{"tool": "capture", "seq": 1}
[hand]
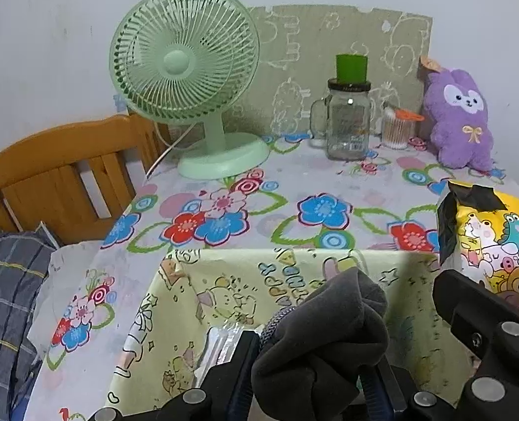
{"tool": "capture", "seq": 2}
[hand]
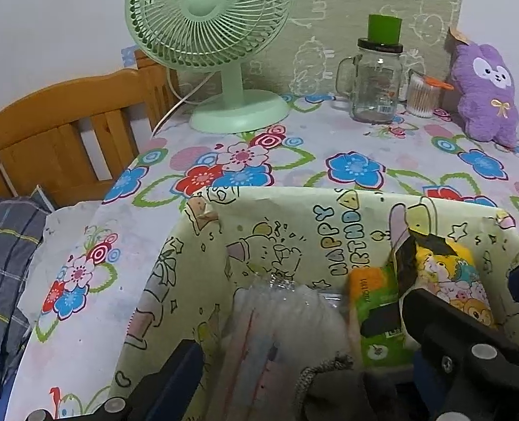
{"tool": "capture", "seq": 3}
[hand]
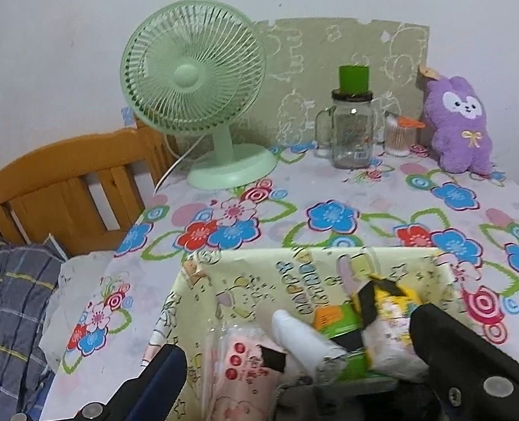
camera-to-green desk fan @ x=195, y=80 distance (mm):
390
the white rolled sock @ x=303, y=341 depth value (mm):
171
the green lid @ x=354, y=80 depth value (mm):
460
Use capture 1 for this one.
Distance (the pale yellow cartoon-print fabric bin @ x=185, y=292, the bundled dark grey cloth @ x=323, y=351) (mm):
158
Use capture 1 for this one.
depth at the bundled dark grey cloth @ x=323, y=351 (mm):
82
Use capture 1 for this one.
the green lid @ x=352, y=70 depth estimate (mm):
437
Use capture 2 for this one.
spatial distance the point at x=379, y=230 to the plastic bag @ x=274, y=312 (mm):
80
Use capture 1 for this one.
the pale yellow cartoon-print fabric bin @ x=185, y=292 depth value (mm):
219
